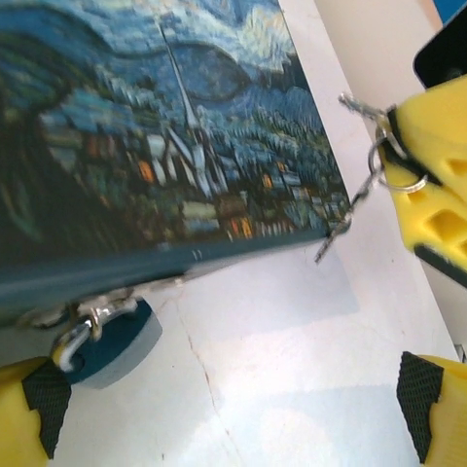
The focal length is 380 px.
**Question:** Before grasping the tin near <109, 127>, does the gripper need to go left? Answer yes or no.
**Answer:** yes

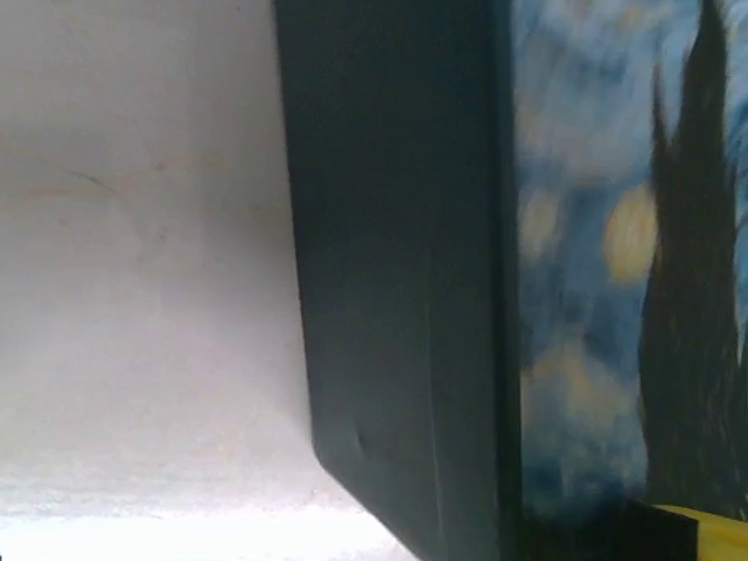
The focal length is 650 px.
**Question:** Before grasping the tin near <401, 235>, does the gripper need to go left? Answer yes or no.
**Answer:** no

